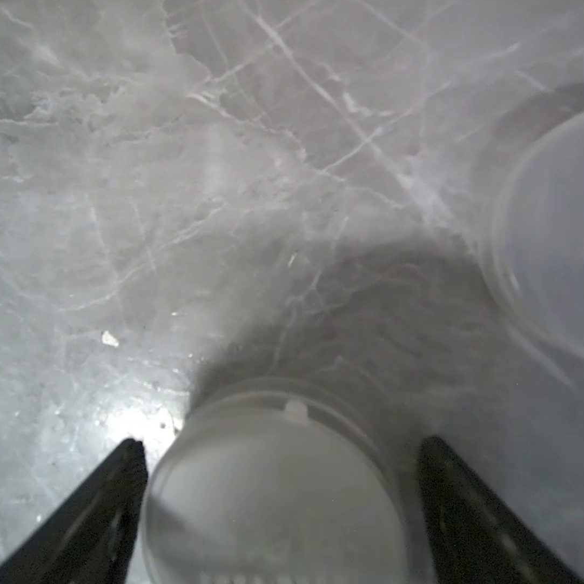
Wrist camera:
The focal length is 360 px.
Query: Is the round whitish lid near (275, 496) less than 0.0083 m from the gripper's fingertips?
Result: no
